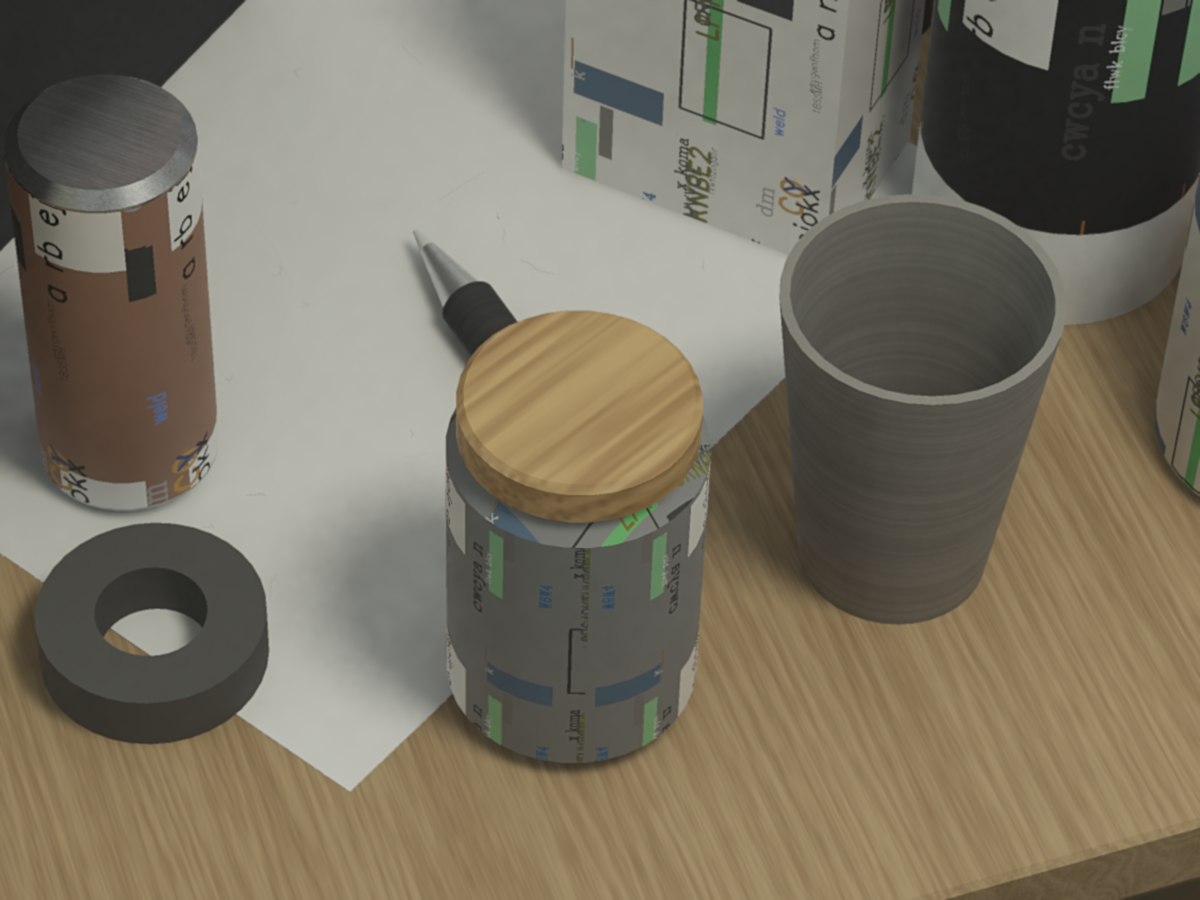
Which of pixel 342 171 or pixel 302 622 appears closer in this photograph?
pixel 302 622

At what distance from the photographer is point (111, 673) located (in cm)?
115.2

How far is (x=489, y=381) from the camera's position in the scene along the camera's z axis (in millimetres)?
1091

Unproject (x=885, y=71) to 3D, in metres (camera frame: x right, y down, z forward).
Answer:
(0.088, -0.116, 1.267)

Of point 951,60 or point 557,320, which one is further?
point 951,60

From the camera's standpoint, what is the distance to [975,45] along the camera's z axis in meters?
1.207

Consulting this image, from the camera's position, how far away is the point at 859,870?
44.81 inches

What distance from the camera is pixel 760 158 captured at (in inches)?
49.80

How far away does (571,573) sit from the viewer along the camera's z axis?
42.86 inches

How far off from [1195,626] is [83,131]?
0.350m

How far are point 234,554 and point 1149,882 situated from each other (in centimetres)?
27.6

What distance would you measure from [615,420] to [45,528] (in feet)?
0.696

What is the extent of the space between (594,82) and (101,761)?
27.2 centimetres

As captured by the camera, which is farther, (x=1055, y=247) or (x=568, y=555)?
(x=1055, y=247)

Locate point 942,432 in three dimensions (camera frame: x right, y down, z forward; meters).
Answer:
(0.093, -0.005, 1.116)

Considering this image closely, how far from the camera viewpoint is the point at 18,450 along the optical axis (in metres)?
1.230

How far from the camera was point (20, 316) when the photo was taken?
1266 mm

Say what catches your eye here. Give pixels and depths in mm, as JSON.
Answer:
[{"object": "cup", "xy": [899, 457], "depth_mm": 1126}]
